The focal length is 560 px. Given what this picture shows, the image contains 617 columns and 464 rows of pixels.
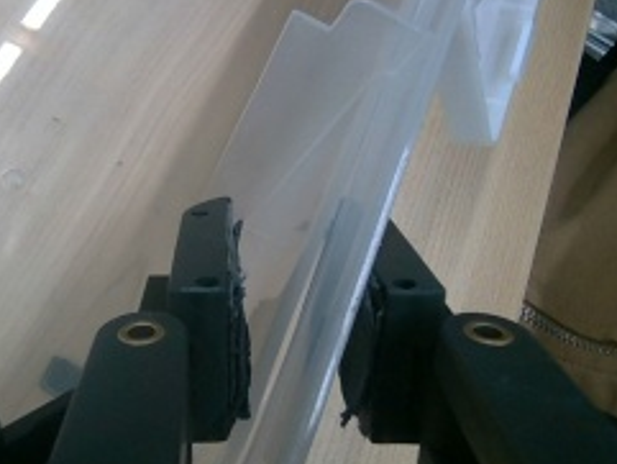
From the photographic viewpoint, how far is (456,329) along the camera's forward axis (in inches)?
3.07

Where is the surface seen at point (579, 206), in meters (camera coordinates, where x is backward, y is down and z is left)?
(-0.268, -0.011, -0.122)

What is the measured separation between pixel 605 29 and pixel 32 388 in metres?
1.369

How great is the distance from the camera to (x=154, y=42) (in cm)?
18.6

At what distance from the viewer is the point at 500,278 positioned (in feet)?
0.675

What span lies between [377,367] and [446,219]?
0.429 ft

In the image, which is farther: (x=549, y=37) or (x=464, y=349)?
(x=549, y=37)

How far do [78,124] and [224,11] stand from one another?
0.225 ft

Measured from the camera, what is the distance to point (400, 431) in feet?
0.283

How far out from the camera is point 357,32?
0.302 feet

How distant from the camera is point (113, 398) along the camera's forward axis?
6.1 cm

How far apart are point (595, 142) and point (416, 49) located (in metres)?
0.243

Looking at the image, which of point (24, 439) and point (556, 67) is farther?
point (556, 67)

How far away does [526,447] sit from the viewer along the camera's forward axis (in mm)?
58

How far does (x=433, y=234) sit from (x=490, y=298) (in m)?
0.030

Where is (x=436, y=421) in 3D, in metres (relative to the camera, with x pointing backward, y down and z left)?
(-0.080, 0.027, -0.018)

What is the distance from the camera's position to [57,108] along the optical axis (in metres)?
0.167

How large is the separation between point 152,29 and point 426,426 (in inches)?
6.29

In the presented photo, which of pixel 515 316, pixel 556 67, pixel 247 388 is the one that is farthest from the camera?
pixel 556 67

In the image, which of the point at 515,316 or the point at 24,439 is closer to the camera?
the point at 24,439

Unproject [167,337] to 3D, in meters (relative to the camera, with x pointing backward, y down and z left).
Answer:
(-0.073, 0.014, 0.019)

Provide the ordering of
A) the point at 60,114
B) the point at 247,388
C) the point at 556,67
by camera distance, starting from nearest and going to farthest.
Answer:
1. the point at 247,388
2. the point at 60,114
3. the point at 556,67

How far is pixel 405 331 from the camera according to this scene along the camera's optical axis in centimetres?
8.2
